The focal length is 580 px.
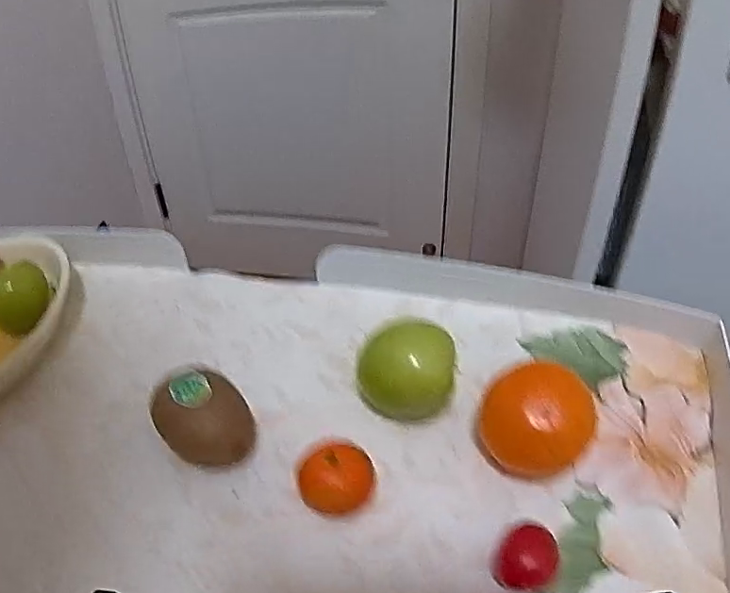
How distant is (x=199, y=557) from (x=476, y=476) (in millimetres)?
148

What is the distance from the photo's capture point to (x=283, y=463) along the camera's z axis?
11.67 inches

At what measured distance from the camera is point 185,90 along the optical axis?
1.269 m

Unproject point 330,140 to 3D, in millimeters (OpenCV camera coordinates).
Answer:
(-78, -357, 1288)

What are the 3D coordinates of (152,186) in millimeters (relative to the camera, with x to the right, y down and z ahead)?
(-560, -316, 1467)

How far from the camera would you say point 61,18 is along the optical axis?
1.054 meters

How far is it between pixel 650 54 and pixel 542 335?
19.8cm

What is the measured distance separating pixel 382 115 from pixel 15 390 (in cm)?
101.8

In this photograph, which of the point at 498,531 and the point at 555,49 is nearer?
the point at 498,531

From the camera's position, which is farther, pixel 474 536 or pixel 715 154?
pixel 715 154

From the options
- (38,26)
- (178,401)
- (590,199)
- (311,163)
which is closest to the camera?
(178,401)

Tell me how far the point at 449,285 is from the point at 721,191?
206 millimetres

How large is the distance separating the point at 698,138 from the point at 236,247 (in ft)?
4.460

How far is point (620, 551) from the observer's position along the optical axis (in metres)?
0.246

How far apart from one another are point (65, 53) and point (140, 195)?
0.484 meters

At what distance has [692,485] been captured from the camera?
27.1 centimetres

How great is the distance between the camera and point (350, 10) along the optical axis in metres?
1.074

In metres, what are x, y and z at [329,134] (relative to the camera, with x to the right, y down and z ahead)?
(-0.079, -0.371, 1.279)

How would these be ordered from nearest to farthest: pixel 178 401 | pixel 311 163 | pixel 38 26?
pixel 178 401 < pixel 38 26 < pixel 311 163

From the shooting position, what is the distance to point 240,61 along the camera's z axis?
1197 mm

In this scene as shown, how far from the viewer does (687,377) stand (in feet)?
1.068

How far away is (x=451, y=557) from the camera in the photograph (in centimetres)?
25.1

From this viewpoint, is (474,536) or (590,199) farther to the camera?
(590,199)
